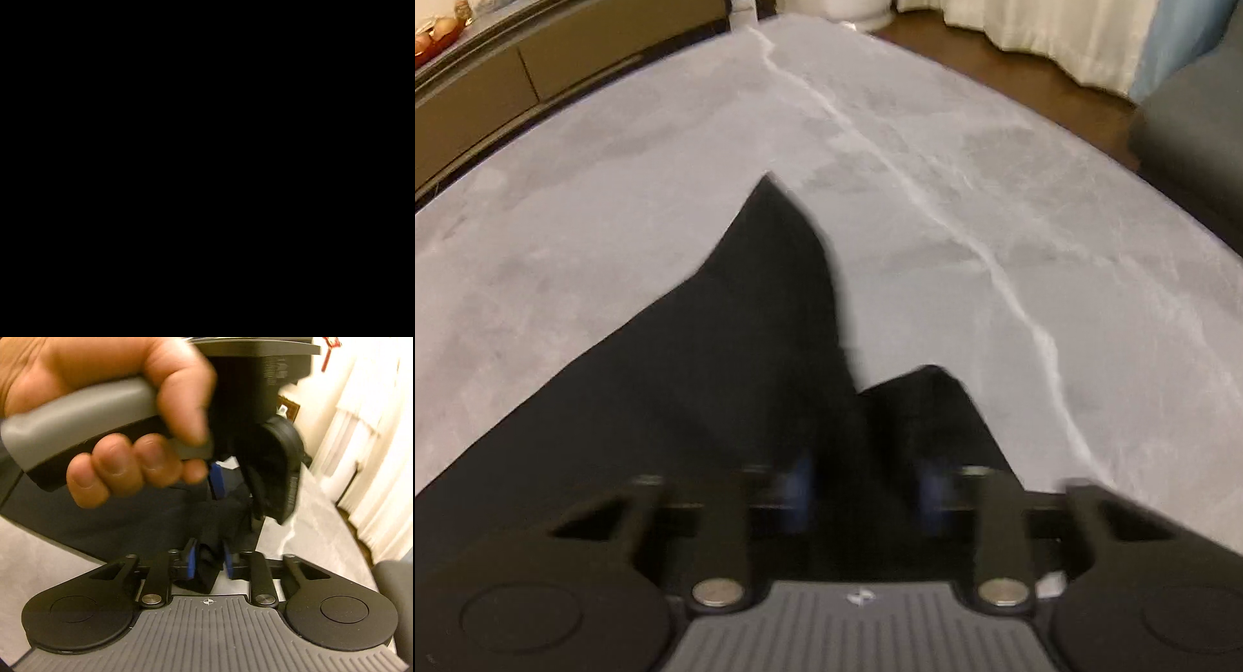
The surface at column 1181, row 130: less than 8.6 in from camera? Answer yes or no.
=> No.
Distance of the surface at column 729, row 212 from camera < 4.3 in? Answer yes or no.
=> No.
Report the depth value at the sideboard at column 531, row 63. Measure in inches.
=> About 35.7 in.
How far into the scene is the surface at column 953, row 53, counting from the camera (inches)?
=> About 54.4 in.
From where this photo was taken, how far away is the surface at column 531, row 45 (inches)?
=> About 34.5 in.
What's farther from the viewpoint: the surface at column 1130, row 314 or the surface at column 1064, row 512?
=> The surface at column 1130, row 314.
